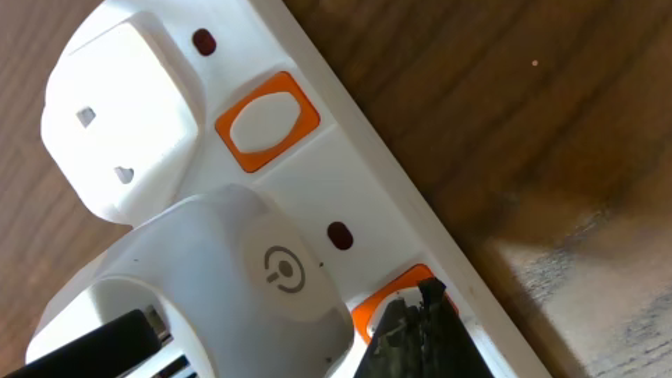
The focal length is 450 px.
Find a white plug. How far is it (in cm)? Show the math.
Position in the image: (121, 130)
Endpoints: (79, 49), (175, 193)
Size in pixels = √((175 − 79)² + (193 − 49)²) = 173 px
True size ≈ 4.3 cm
Depth = focal length × true size / size in pixels = 450 × 4.3 / 173 = 11.2 cm
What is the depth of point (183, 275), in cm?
7.7
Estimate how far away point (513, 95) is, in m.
0.112
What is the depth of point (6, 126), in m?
0.172
